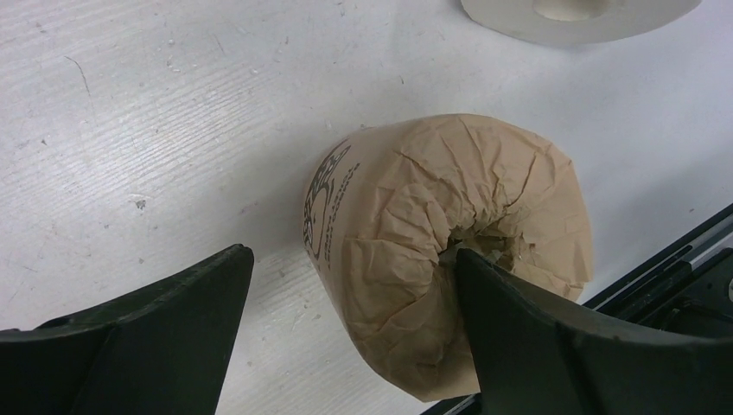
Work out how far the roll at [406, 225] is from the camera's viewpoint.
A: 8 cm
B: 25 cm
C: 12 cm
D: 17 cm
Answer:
C: 12 cm
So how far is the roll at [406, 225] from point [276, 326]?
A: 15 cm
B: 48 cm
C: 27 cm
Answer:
A: 15 cm
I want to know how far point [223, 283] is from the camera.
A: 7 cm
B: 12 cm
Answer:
B: 12 cm
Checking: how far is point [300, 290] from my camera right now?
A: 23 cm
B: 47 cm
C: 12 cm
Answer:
A: 23 cm
